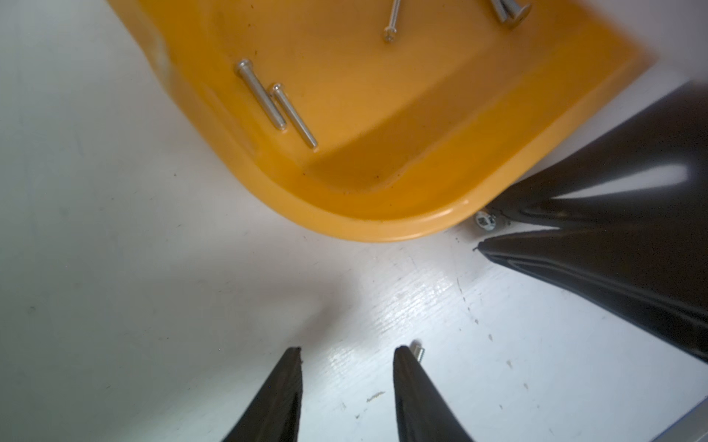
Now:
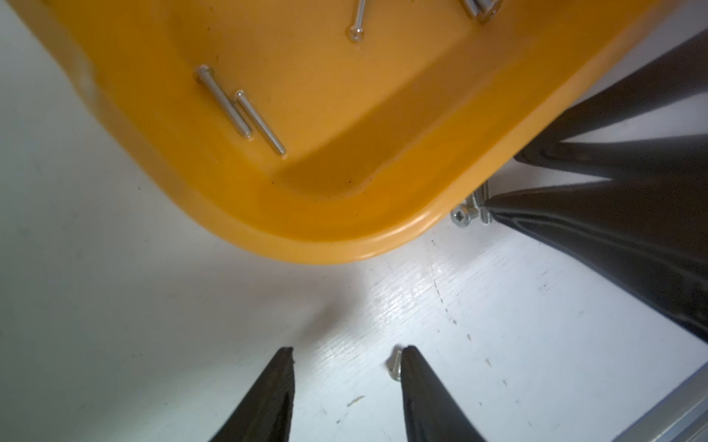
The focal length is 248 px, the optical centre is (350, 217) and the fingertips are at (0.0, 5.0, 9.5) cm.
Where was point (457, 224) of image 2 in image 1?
[480, 227]
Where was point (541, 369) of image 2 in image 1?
[563, 375]
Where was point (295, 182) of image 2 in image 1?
[325, 175]
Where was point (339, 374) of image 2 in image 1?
[359, 368]
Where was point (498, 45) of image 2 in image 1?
[525, 50]
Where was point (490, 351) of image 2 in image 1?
[511, 352]
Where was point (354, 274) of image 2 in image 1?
[379, 268]
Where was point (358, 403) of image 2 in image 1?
[378, 398]
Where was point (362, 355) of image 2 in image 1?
[383, 350]
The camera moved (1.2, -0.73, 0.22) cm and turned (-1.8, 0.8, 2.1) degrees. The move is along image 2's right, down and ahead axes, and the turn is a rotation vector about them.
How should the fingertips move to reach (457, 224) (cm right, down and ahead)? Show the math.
Match in image 1: (480, 227)
Lens distortion: small
Corrected for the turn = (480, 227) rotated by (1.8, -0.8, -2.1) degrees = (476, 214)
Parallax in x = 476 - 457 = 19 px
Pixels from centre = 476 - 350 = 126 px
Depth = (focal length · move right - pixels from centre · move ahead) / parallax = (248 · 1.2 - 126 · 0.22) / 19 = (297.6 - 27.72) / 19 = 269.88 / 19 = 14.2 cm
Right of the camera = (x - centre x) · depth / focal length = (457 - 350) · 14.2 / 248 = 6.1 cm
Down from the camera = (y - centre y) · depth / focal length = (224 - 217) · 14.2 / 248 = 0.4 cm
Offset = (right, down, depth) - fingertips = (6.1, 0.4, 14.2) - (0.0, 5.0, 9.5) = (6.1, -4.6, 4.7) cm
Between the fingers? no
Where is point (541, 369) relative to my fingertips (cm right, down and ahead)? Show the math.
Match in image 1: (563, 375)
Lens distortion: small
Corrected for the turn = (563, 375) rotated by (1.8, -0.8, -2.1) degrees = (559, 355)
Parallax in x = 559 - 541 = 18 px
Pixels from centre = 559 - 350 = 209 px
Depth = (focal length · move right - pixels from centre · move ahead) / parallax = (248 · 1.2 - 209 · 0.22) / 18 = (297.6 - 45.98) / 18 = 251.62 / 18 = 14.0 cm
Right of the camera ≈ 10.8 cm
Down from the camera ≈ 8.1 cm
Offset = (right, down, depth) - fingertips = (10.8, 8.1, 14.0) - (0.0, 5.0, 9.5) = (10.8, 3.1, 4.5) cm
Between the fingers? no
